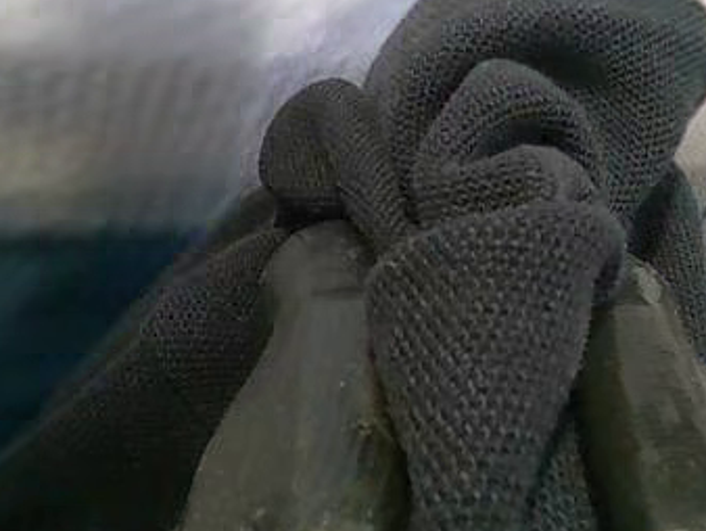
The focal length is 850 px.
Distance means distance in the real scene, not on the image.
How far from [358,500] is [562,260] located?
0.078ft

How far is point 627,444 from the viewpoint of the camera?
63mm

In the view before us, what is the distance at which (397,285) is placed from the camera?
2.63 inches

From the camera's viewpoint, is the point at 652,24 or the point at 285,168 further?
the point at 285,168

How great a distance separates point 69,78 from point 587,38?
13.9 cm

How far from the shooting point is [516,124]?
0.082m

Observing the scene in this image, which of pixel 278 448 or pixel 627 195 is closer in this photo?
pixel 278 448

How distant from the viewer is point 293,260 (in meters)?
0.094

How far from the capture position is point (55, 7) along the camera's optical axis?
173mm

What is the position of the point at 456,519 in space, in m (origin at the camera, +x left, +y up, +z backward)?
(-0.007, -0.017, -0.059)

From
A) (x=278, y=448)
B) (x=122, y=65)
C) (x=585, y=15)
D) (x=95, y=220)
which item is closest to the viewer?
(x=278, y=448)

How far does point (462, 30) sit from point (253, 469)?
0.166 feet

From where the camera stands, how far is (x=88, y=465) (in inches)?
4.67

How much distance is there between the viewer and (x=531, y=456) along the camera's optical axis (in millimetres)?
61

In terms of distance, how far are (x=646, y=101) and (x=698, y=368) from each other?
1.29 inches

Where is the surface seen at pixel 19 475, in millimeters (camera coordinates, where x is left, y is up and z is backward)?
(47, -29, -124)

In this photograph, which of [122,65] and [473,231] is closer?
[473,231]

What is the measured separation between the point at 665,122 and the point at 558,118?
0.054 feet

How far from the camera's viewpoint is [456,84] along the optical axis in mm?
89

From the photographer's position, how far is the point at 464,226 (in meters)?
0.067

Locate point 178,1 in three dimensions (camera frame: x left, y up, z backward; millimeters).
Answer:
(39, 59, -184)

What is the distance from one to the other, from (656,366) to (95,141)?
0.565ft

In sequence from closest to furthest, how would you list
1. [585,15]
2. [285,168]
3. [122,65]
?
[585,15] → [285,168] → [122,65]
